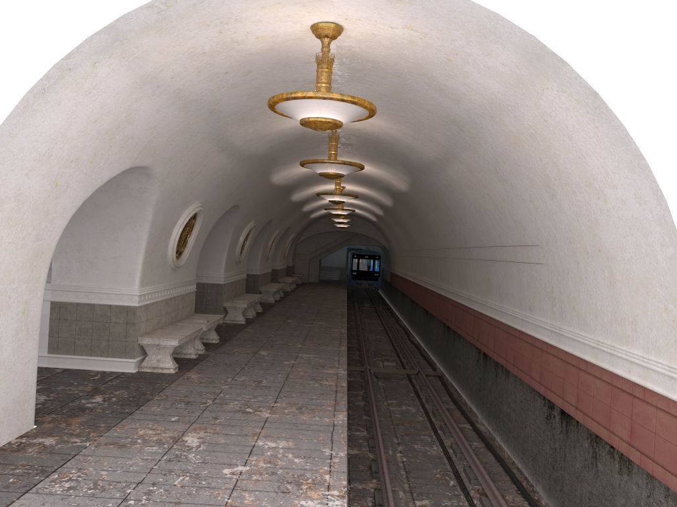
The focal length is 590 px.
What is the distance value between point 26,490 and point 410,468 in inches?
217

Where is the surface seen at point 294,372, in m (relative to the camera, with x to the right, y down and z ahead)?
(-0.69, 1.88, 9.29)

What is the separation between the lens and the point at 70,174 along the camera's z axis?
223 inches

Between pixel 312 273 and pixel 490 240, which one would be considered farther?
pixel 312 273

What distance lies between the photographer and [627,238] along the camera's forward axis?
502cm

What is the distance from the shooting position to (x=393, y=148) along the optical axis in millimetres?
10508

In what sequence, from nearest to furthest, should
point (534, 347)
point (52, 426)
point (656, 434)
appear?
point (656, 434) < point (52, 426) < point (534, 347)

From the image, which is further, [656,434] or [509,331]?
[509,331]

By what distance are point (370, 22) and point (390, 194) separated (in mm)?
11588

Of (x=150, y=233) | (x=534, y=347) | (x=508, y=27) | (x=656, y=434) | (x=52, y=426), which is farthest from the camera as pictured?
(x=150, y=233)

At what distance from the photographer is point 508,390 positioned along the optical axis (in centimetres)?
929

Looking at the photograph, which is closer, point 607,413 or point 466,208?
point 607,413

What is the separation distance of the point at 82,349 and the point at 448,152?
6093 millimetres

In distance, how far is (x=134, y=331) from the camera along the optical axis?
8.67 meters

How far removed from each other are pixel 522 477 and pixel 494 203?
12.6ft

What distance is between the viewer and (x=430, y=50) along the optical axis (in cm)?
547

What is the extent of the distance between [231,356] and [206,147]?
3.83 metres

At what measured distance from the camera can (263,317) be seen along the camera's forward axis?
16.4 meters

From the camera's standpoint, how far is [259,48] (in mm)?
5820

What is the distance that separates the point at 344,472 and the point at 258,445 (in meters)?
1.01

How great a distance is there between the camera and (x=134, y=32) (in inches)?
181

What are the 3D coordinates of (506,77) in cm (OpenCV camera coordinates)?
(146, -153, 514)

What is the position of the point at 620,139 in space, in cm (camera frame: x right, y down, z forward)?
(210, -85, 441)
